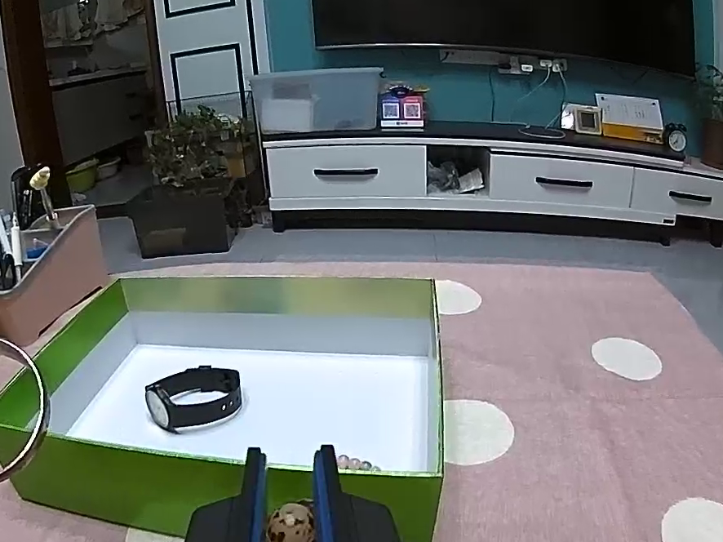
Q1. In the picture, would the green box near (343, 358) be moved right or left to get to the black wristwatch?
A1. left

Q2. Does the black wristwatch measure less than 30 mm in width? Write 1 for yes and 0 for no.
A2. 0

